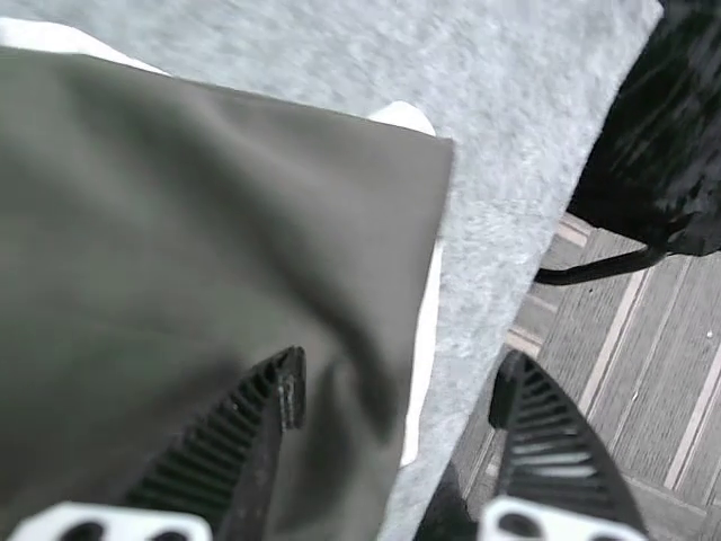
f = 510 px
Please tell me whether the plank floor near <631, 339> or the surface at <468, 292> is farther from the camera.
plank floor near <631, 339>
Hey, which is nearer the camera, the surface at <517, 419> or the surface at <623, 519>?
surface at <623, 519>
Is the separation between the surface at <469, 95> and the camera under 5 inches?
no
